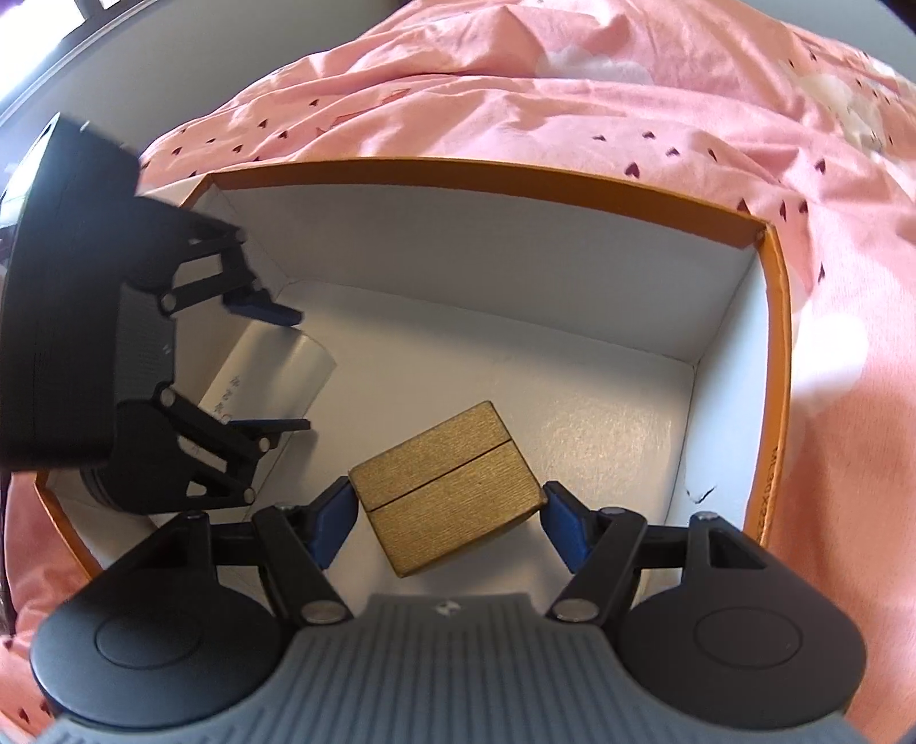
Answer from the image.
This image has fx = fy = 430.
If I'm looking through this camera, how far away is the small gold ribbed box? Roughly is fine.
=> 0.13 metres
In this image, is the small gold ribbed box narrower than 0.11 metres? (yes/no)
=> yes
